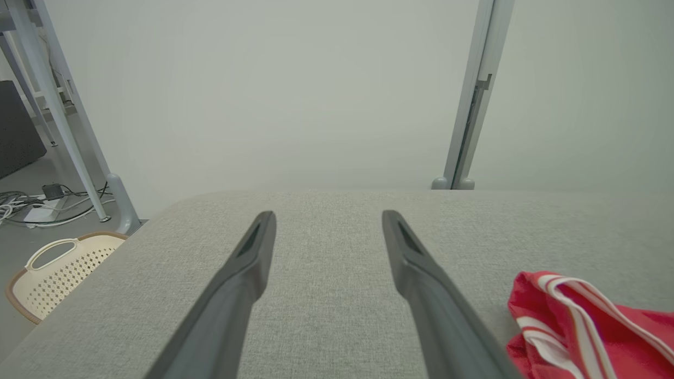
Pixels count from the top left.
the spot at pixel (272, 315) z distance from camera: 0.216m
camera-to-spot at pixel (269, 349) distance: 0.191m
the spot at pixel (428, 306) z-depth: 0.067m
the spot at pixel (434, 307) camera range: 0.066m
